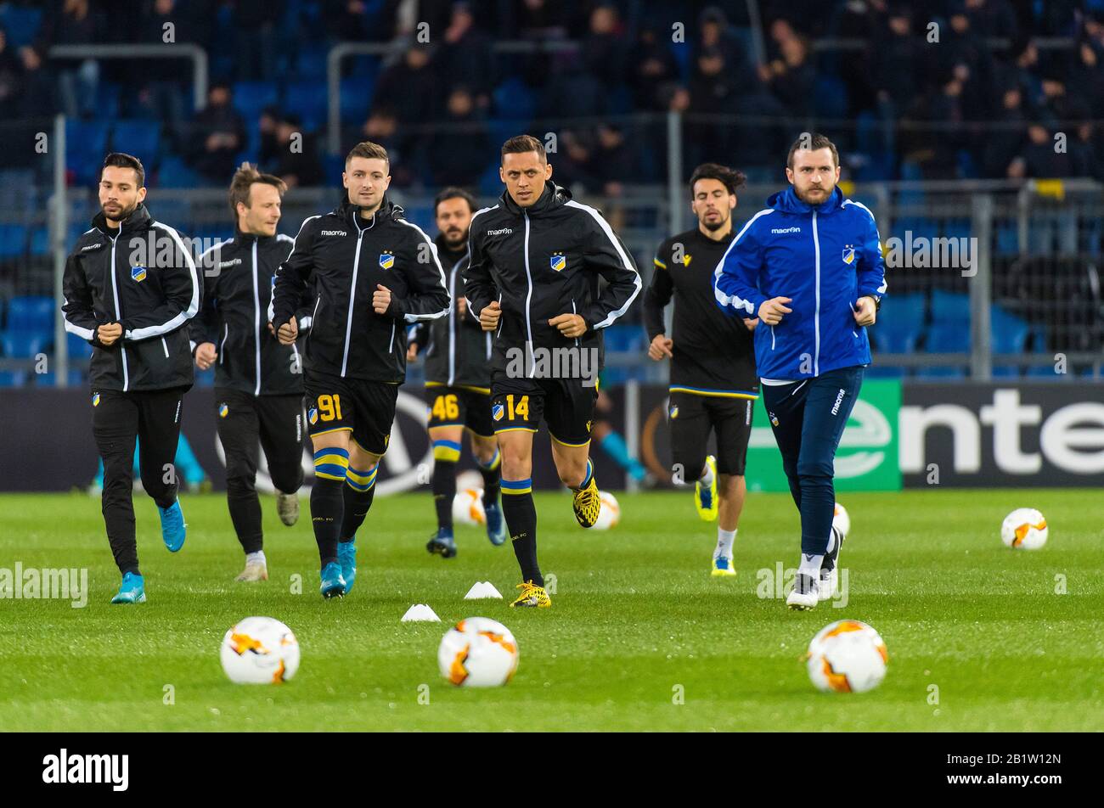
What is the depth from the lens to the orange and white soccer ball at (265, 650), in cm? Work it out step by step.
Opposite edges: (219, 650), (300, 650)
Physical size across the view ~ 31.0 cm
Apparent size = 300 - 219 = 81 px
Focal length ~ 1720 px
Depth = focal length * physical size / apparent size = 1720 * 31.0 / 81 = 658.3 cm
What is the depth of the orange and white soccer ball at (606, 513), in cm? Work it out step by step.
Opposite edges: (610, 492), (602, 530)
Physical size across the view ~ 32.1 cm
Apparent size = sqrt((610 - 602)**2 + (530 - 492)**2) = 39 px
Depth = focal length * physical size / apparent size = 1720 * 32.1 / 39 = 1415.7 cm
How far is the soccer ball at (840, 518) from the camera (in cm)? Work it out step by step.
Opposite edges: (843, 505), (841, 536)
Physical size across the view ~ 20.8 cm
Apparent size = sqrt((843 - 841)**2 + (536 - 505)**2) = 31 px
Depth = focal length * physical size / apparent size = 1720 * 20.8 / 31 = 1154.1 cm
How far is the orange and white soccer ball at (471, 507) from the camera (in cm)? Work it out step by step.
Opposite edges: (471, 488), (471, 525)
Physical size across the view ~ 31.7 cm
Apparent size = 525 - 488 = 37 px
Depth = focal length * physical size / apparent size = 1720 * 31.7 / 37 = 1473.6 cm
